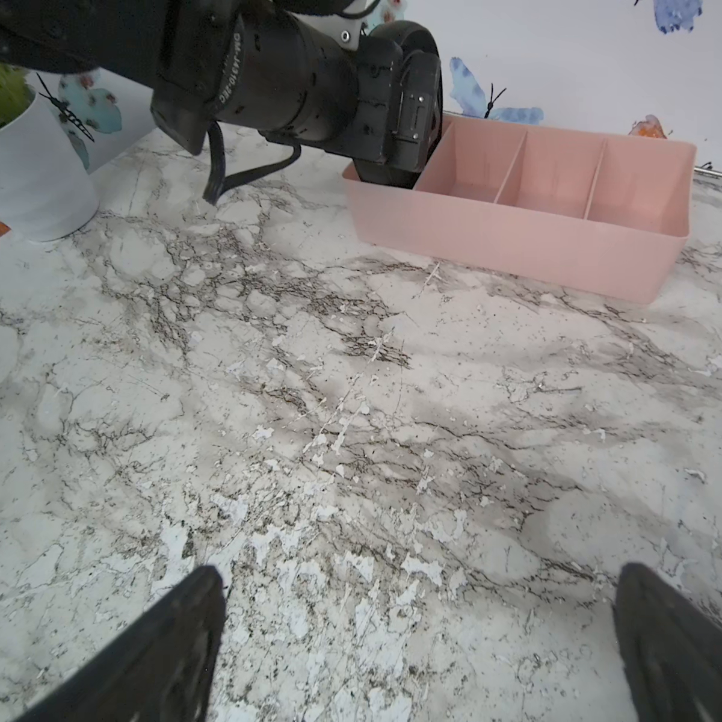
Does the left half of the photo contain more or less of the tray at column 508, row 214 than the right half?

less

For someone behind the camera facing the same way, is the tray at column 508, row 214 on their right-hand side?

yes

